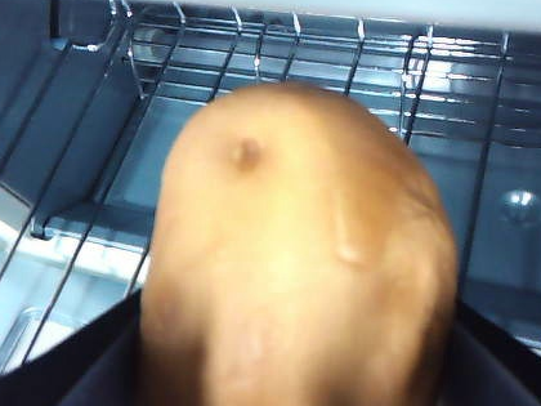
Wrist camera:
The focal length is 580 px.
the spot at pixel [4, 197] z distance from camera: 8.2 in
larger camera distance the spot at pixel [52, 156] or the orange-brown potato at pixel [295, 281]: the spot at pixel [52, 156]
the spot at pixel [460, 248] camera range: 7.8 in
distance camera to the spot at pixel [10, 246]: 9.0 in
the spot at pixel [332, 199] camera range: 3.4 in
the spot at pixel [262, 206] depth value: 3.4 in
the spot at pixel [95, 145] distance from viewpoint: 9.6 in
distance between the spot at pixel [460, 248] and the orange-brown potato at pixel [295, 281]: 5.1 in
